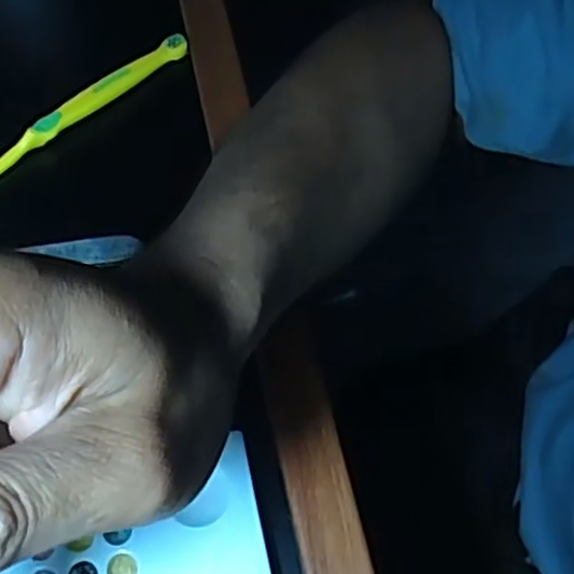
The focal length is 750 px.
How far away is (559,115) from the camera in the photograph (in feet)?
1.068

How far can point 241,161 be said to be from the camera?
0.873ft

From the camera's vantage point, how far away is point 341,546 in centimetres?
27.1

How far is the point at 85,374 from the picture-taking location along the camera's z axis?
0.157 metres

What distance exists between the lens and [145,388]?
0.535 feet

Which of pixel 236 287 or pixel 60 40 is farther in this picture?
pixel 60 40

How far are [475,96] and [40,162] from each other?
21.1 cm

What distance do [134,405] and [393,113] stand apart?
19.5cm

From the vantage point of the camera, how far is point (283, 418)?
0.289 meters

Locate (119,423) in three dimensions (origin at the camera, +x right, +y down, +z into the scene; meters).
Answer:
(-0.036, 0.029, 0.155)

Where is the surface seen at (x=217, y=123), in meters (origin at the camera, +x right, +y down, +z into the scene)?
(-0.035, -0.079, 0.362)

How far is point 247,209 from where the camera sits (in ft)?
0.787

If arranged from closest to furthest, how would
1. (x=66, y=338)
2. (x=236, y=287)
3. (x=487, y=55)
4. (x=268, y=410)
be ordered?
(x=66, y=338), (x=236, y=287), (x=268, y=410), (x=487, y=55)

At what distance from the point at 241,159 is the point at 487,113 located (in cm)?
13.7

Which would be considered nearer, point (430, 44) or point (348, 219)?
point (348, 219)

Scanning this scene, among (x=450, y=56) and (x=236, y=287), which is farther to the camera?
(x=450, y=56)

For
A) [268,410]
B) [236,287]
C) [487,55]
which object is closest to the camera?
[236,287]

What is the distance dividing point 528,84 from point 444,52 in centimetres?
4.2

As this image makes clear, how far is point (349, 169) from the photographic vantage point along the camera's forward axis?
0.291m

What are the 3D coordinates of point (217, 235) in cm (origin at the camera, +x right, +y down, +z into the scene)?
(-2.2, -1.6, 23.0)

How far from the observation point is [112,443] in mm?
152

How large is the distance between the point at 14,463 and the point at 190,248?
0.323 ft
